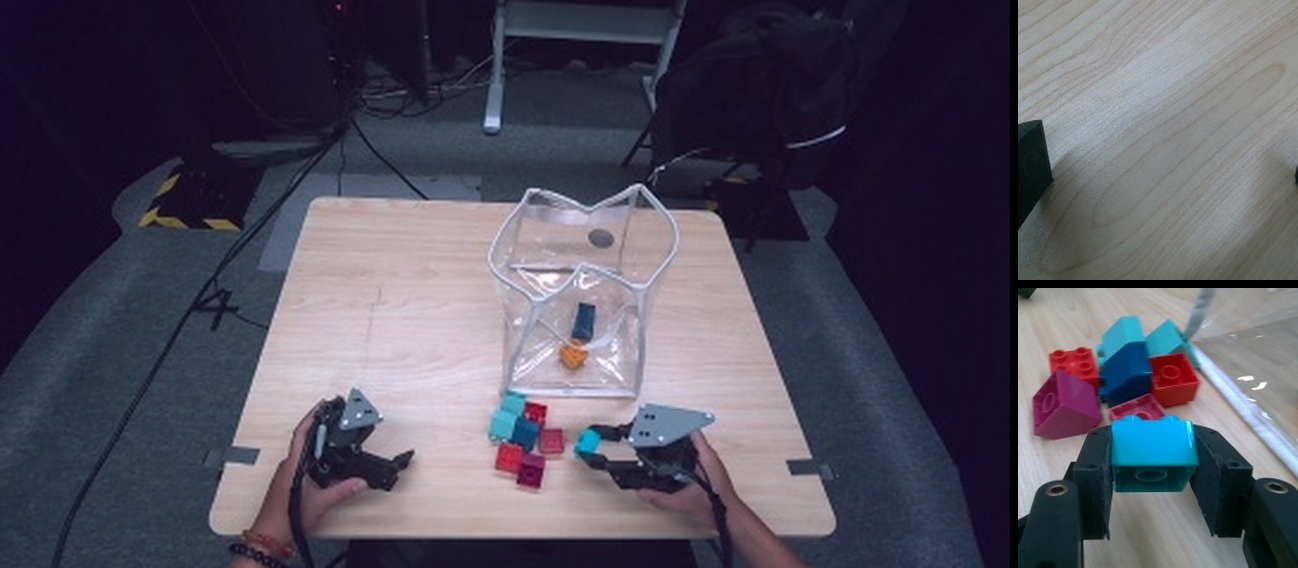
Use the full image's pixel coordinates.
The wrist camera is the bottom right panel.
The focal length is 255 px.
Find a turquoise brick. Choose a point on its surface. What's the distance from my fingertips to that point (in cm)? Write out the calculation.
Where the fingertips would meet: at (1150, 443), depth ≈ 11.2 cm
Turquoise brick: at (1152, 455), depth ≈ 9.4 cm
Ahead = object depth - fingertip depth = 9.4 - 11.2 = -1.8 cm
Right of the fingertips ≈ -0.1 cm
Down from the fingertips ≈ 0.4 cm
Distance = sqrt(ahead^2 + right^2 + down^2) = sqrt((-1.8)^2 + (-0.1)^2 + 0.4^2) = 1.8 cm
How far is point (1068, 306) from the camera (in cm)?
25.5
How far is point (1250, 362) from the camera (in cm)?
21.7
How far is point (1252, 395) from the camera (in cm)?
19.4
